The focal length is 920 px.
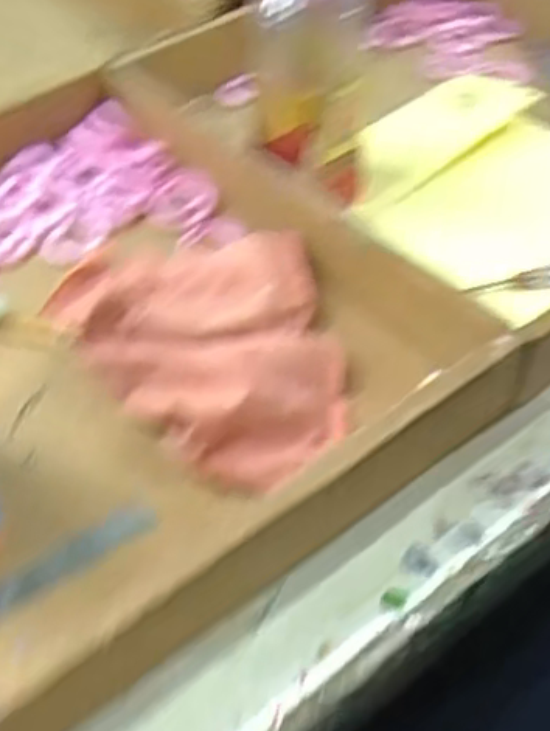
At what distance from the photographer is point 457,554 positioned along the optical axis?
17.27 inches

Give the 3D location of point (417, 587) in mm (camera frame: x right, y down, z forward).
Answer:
(64, 101, 426)

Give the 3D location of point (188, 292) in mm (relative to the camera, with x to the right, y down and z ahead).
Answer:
(-50, -42, 526)

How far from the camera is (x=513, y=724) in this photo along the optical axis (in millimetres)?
525

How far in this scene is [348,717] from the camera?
40.4 centimetres

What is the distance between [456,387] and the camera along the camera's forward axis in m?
0.440

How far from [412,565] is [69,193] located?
33.7 cm

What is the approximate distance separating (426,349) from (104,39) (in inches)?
18.15

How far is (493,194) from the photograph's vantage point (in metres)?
0.636

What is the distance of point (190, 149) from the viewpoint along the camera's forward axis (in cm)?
61.5

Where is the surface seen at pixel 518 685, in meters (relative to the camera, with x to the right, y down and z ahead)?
(0.134, 0.178, 0.528)

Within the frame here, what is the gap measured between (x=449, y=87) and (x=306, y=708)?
0.479m

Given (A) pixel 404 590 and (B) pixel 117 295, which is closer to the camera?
(A) pixel 404 590

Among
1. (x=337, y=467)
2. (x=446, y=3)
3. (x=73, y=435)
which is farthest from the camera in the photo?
(x=446, y=3)

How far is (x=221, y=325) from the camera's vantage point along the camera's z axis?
19.39 inches

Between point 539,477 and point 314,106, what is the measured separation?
0.783 feet

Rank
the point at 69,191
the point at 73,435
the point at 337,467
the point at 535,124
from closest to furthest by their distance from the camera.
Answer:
the point at 337,467 < the point at 73,435 < the point at 69,191 < the point at 535,124

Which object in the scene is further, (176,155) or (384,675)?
(176,155)

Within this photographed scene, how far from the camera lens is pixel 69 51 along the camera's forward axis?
0.802 meters

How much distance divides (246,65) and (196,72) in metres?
0.041

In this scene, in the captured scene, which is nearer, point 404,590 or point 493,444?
point 404,590

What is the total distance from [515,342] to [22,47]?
54.6cm

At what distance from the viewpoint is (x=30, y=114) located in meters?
0.628
